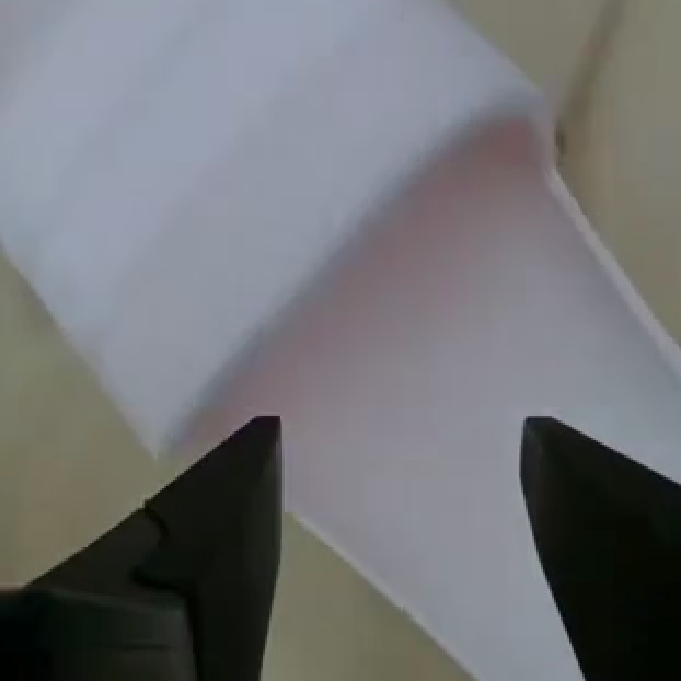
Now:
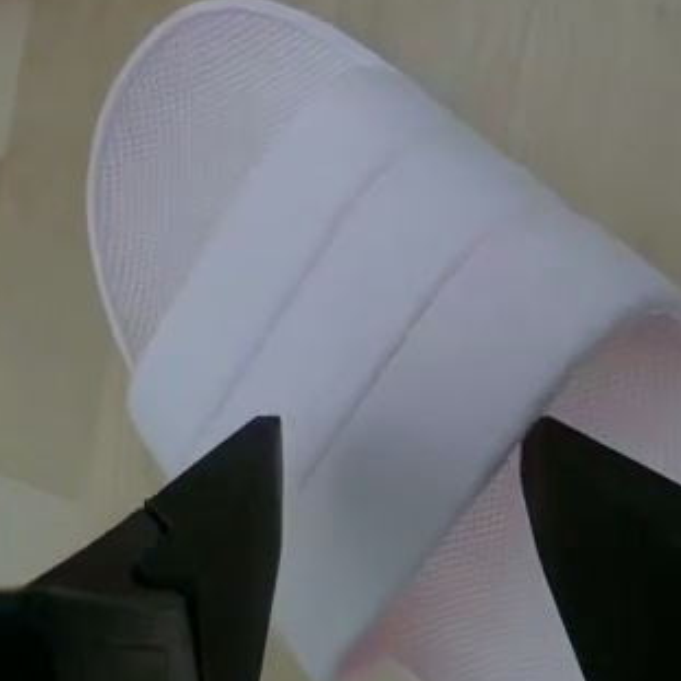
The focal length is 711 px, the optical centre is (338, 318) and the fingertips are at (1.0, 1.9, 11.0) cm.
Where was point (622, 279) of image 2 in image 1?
[482, 71]
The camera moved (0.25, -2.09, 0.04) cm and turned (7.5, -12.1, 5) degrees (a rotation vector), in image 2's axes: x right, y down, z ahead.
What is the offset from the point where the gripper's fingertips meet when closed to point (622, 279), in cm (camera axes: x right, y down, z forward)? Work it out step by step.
In image 1: (482, 71)
Lens distortion: small
Corrected for the turn = (482, 71) rotated by (-7.5, 12.1, -5) degrees = (619, 141)
Parallax in y = 141 − 279 = -138 px
Pixels from centre = 141 − 318 = -177 px
Depth = (focal length × move down − pixels from centre × move ahead) / parallax = (711 × (-2.09) − (-177) × 0.04) / (-138) = (-1485.99 − (-7.08)) / (-138) = -1478.91 / (-138) = 10.7 cm
Right of the camera = (x − centre x) × depth / focal length = (622 − 338) × 10.7 / 711 = 4.3 cm
Down from the camera = (y − centre y) × depth / focal length = (279 − 318) × 10.7 / 711 = -0.6 cm
From the fingertips = (right, down, depth) − fingertips = (4.3, -0.6, 10.7) − (1.0, 1.9, 11.0) = (3.3, -2.5, -0.3) cm
Would closing now pinch that exact spot? no
